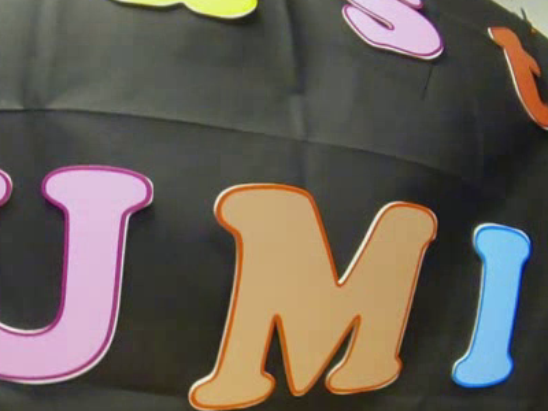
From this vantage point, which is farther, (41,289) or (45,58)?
(45,58)

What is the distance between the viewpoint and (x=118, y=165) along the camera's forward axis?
0.46 metres

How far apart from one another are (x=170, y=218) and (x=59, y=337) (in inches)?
7.74

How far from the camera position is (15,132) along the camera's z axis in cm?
42.7

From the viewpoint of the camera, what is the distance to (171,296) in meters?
0.46

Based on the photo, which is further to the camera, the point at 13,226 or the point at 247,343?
the point at 247,343

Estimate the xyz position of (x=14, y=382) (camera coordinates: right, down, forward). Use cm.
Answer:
(-28.3, 22.9, 38.4)

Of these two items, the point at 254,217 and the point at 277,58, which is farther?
the point at 277,58

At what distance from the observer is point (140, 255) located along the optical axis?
0.45 m

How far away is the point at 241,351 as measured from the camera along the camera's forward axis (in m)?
0.47

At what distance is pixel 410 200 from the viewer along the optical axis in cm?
56.9

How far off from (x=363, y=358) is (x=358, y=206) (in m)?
0.21

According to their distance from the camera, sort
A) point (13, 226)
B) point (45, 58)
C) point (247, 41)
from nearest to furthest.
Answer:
point (13, 226) < point (45, 58) < point (247, 41)

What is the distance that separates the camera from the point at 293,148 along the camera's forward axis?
1.746 ft

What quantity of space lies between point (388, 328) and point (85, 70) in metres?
0.52

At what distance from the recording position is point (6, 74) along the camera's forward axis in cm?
44.1

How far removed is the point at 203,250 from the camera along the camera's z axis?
0.47m

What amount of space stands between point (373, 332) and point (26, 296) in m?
0.43

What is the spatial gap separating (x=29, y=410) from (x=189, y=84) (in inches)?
19.23

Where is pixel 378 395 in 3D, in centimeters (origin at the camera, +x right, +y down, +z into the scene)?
(17.3, 27.0, 55.2)

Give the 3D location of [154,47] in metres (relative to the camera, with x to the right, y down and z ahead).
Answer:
(-0.124, -0.230, 0.511)

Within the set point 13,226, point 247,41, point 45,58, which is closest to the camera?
point 13,226

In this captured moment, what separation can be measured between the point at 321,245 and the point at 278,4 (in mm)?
389
